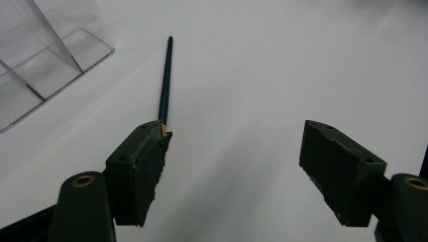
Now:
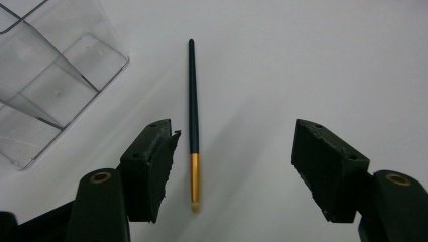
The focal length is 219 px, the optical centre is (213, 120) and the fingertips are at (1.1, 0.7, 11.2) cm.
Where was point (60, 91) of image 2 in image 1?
[48, 70]
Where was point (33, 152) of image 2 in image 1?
[13, 117]
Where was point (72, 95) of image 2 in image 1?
[58, 74]
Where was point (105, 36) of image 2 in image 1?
[96, 31]
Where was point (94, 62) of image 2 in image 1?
[83, 49]
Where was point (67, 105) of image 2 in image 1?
[52, 82]
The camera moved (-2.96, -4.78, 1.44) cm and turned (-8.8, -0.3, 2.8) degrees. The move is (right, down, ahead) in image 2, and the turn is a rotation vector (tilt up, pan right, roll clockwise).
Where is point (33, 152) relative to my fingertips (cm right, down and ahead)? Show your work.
In image 1: (13, 117)
Lens distortion: small
With the camera's turn undone = (13, 117) rotated by (8.8, 0.3, -2.8) degrees = (12, 93)
Parallax in y = 93 − 152 = -59 px
Pixels from centre = 93 − 120 = -27 px
Depth = (focal length × move down − pixels from centre × move ahead) / parallax = (219 × (-4.78) − (-27) × 1.44) / (-59) = (-1046.82 − (-38.88)) / (-59) = -1007.94 / (-59) = 17.1 cm
Right of the camera = (x − centre x) × depth / focal length = (33 − 213) × 17.1 / 219 = -14.1 cm
Down from the camera = (y − centre y) × depth / focal length = (152 − 120) × 17.1 / 219 = 2.5 cm
From the fingertips = (right, down, depth) − fingertips = (-14.1, 2.5, 17.1) − (1.1, 0.7, 11.2) = (-15.2, 1.8, 5.9) cm
Between the fingers? no
